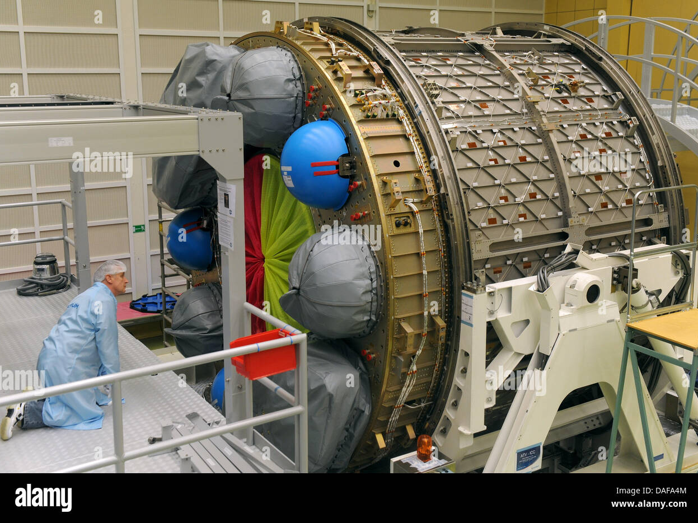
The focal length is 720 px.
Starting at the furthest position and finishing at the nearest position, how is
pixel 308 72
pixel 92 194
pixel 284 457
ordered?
pixel 92 194
pixel 308 72
pixel 284 457

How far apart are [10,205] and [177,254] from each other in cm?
197

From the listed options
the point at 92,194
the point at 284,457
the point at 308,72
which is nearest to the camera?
the point at 284,457

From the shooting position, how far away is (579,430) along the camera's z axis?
21.6ft

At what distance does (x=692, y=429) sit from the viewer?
22.1 ft

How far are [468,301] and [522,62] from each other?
117 inches

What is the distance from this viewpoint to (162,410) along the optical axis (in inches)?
226

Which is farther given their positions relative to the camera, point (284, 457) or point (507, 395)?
point (507, 395)

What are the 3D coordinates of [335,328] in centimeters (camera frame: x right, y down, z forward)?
(-10, 50, 544)

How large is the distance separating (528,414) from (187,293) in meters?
3.85

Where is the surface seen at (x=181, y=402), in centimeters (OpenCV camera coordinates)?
(-136, 115, 586)

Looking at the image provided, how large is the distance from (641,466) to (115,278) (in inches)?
184

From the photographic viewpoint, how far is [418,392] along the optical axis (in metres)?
5.83

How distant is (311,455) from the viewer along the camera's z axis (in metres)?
5.58

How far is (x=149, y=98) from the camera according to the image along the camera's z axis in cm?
1103

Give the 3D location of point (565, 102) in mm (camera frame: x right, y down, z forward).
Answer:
(2065, -1525, 6881)

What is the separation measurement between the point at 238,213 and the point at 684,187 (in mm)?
3855

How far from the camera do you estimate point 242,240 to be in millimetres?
5080

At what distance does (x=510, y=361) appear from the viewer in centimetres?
568

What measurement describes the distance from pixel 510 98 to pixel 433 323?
2345 millimetres

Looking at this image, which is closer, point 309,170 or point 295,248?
point 309,170

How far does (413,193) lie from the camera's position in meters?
5.62
